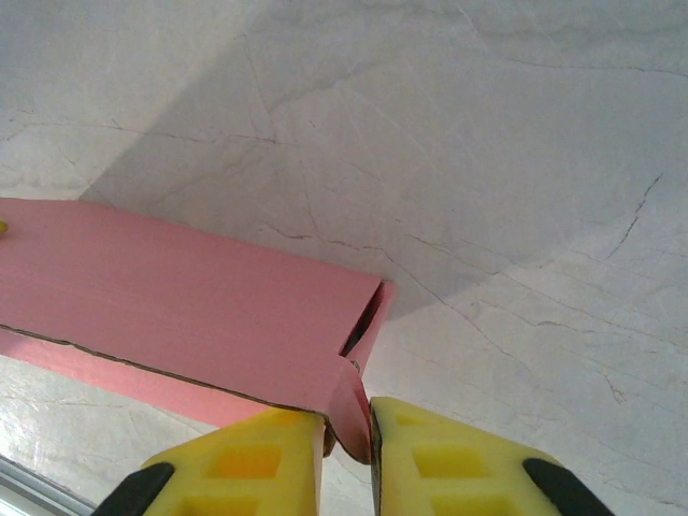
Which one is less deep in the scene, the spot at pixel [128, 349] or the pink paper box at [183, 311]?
the spot at pixel [128, 349]
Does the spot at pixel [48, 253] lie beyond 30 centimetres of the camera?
no
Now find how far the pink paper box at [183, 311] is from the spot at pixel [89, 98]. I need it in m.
0.196 metres
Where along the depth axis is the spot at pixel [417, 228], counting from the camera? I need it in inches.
8.8 inches
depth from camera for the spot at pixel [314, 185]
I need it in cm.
23.1 centimetres
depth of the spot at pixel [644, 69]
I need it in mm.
193 millimetres
